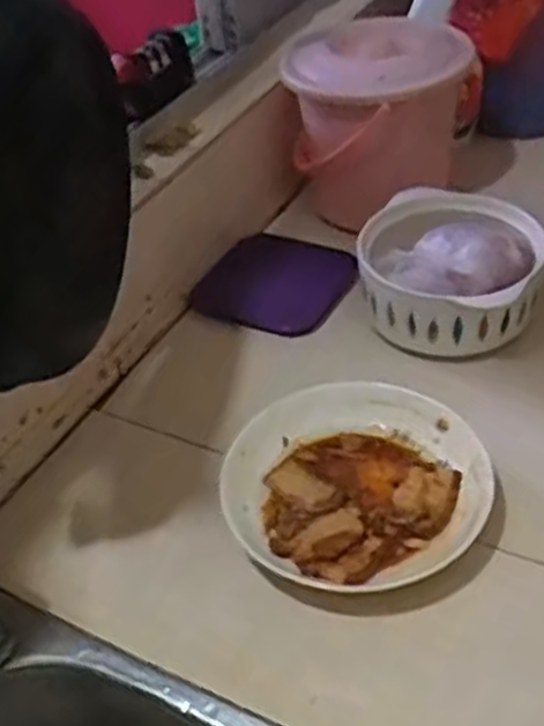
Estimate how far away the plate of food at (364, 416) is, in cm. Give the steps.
Endpoints: (217, 486), (495, 486)
Real span ≈ 22.2 cm
Span in the image = 495 - 217 = 278 px
Focal length ≈ 870 px
Distance = focal length * real span / span in the image = 870 * 22.2 / 278 = 69.5 cm
